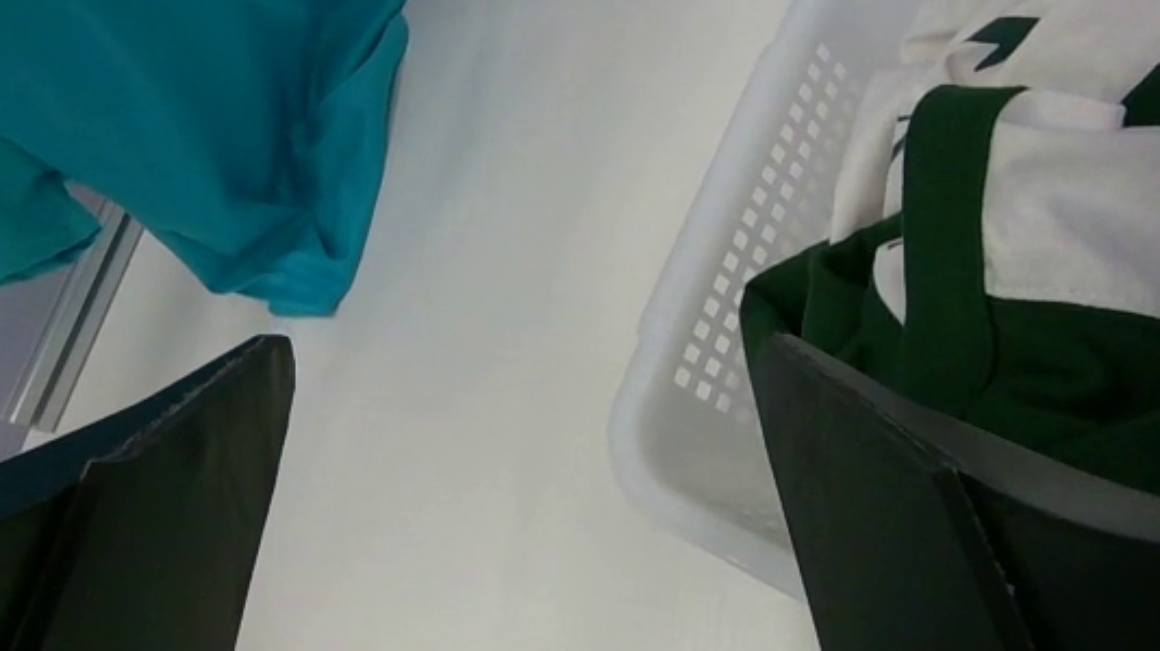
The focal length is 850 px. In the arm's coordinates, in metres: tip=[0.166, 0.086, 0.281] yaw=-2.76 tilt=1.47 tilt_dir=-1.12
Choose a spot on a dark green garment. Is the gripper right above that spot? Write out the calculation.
Dark green garment: at (1108, 391)
Where the gripper would land: (912, 585)
Gap right in the image: about 0.084 m
Gap up in the image: about 0.006 m
Image right, in the arm's axes = (cos(yaw), sin(yaw)) = (cos(-2.76), sin(-2.76)) = (-0.928, -0.372)
Image up, in the arm's axes = (-sin(yaw), cos(yaw)) = (0.372, -0.928)
Move = gap right * image right + gap up * image up = 0.084 * (-0.928, -0.372) + 0.006 * (0.372, -0.928) = (-0.076, -0.037) m
Target = tip + move = (0.166, 0.086) + (-0.076, -0.037) = (0.090, 0.049) m
Length of the move = sqrt((-0.076)^2 + (-0.037)^2) = 0.085 m
Lined up (within 0.02 m)? 0.085 >= 0.02, so no
